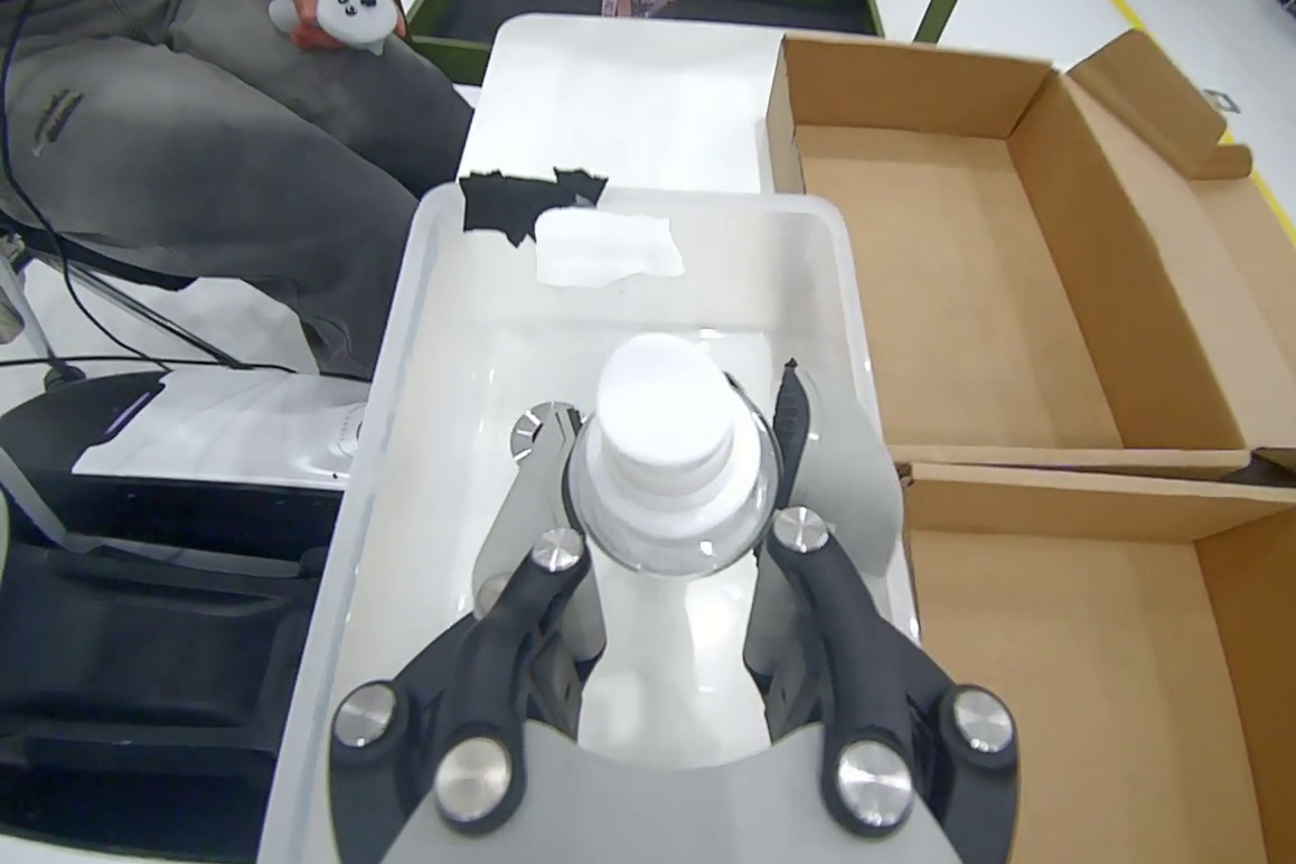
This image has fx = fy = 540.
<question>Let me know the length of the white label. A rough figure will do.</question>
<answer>My estimate is 72 millimetres.</answer>
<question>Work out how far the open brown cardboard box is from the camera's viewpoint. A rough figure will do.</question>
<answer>It's roughly 246 millimetres from the lens.</answer>
